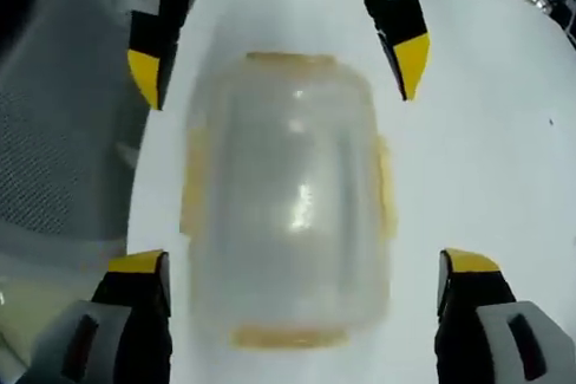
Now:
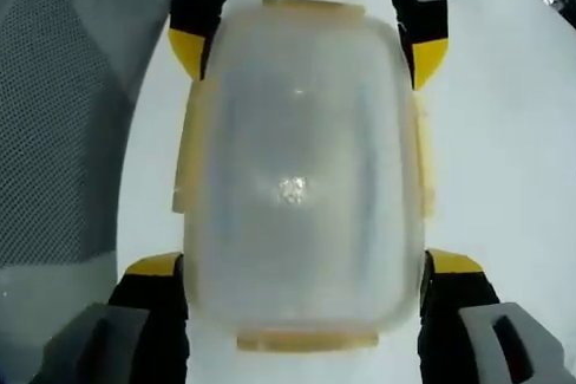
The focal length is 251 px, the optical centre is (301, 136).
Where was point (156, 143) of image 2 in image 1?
[189, 73]
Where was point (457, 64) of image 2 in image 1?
hidden
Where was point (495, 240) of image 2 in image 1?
[464, 151]
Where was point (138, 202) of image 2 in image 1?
[170, 112]
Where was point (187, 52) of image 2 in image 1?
moved
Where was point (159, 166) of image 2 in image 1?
[191, 86]
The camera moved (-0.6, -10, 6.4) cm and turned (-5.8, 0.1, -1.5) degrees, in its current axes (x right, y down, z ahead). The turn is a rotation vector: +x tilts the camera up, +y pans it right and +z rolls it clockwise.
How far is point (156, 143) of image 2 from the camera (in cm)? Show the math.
In image 1: (189, 73)
Lens distortion: too large to triangulate
Estimated depth ≈ 17.1 cm
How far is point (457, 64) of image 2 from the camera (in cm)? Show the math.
In image 1: hidden, so can't triangulate
Estimated depth ≈ 22.3 cm
